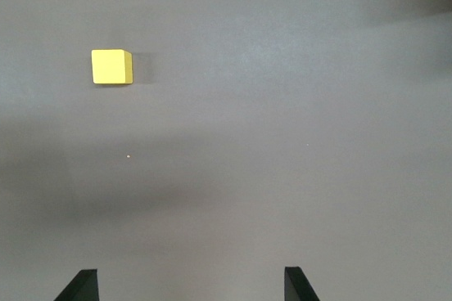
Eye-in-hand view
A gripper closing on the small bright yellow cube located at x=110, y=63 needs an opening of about 6 centimeters.
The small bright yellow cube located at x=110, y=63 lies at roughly 47 centimeters from the camera.
